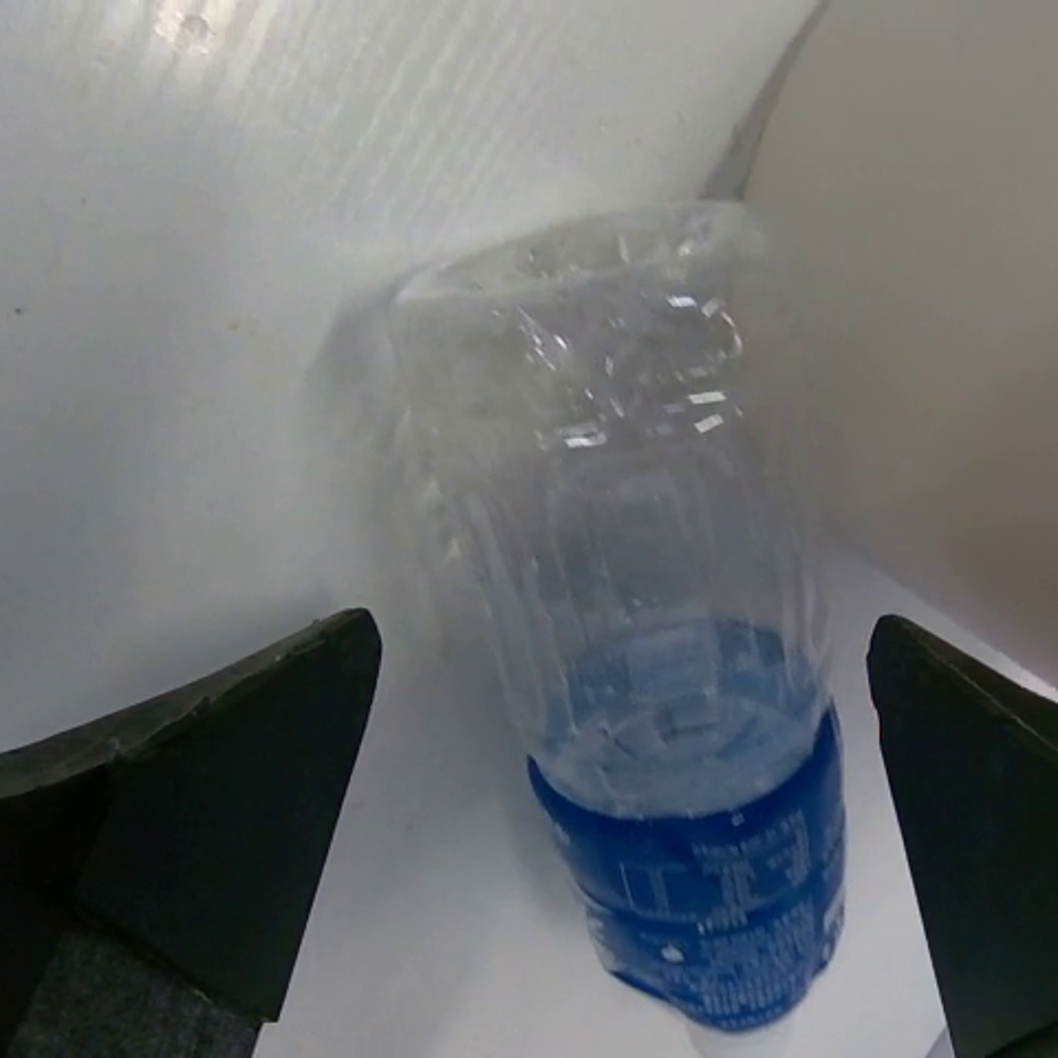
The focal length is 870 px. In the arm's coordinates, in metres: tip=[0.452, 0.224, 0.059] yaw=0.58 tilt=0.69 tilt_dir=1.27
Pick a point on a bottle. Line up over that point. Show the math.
Bottle: at (591, 424)
Spot straight below the gripper: (521, 543)
Offset right in the picture ≈ 0.018 m
Offset up in the picture ≈ 0.023 m
Picture right, in the arm's axes = (cos(yaw), sin(yaw)) = (cos(0.58), sin(0.58)) = (0.836, 0.548)
Picture up, in the arm's axes = (-sin(yaw), cos(yaw)) = (-0.548, 0.836)
Move = offset right × picture right + offset up × picture up = 0.018 × (0.836, 0.548) + 0.023 × (-0.548, 0.836) = (0.002, 0.029) m
Target = tip + move = (0.452, 0.224) + (0.002, 0.029) = (0.454, 0.253) m
Distance to move = √(0.002² + 0.029²) = 0.029 m
Already lined up (within 0.02 m)? 0.029 ≥ 0.02, so no
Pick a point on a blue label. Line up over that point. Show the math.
Blue label: at (713, 909)
Spot straight below the gripper: (521, 543)
Offset right in the picture ≈ 0.008 m
Offset up in the picture ≈ -0.053 m
Picture right, in the arm's axes = (cos(yaw), sin(yaw)) = (cos(0.58), sin(0.58)) = (0.836, 0.548)
Picture up, in the arm's axes = (-sin(yaw), cos(yaw)) = (-0.548, 0.836)
Move = offset right × picture right + offset up × picture up = 0.008 × (0.836, 0.548) + (-0.053) × (-0.548, 0.836) = (0.036, -0.040) m
Target = tip + move = (0.452, 0.224) + (0.036, -0.040) = (0.488, 0.184) m
Distance to move = √(0.036² + (-0.040)²) = 0.054 m
Already lined up (within 0.02 m)? 0.054 ≥ 0.02, so no
